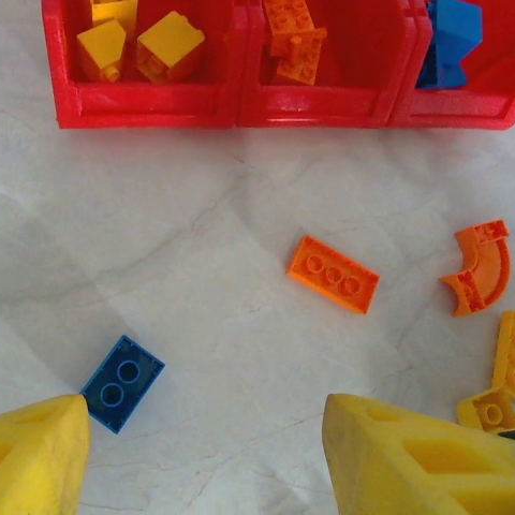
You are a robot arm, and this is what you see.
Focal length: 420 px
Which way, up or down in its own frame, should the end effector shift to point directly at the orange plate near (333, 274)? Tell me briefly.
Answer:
You'd move down.
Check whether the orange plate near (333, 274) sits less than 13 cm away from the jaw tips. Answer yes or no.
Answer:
No
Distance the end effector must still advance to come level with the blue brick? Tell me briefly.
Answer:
12.3 cm ahead.
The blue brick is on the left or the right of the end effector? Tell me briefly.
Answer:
The answer is left.
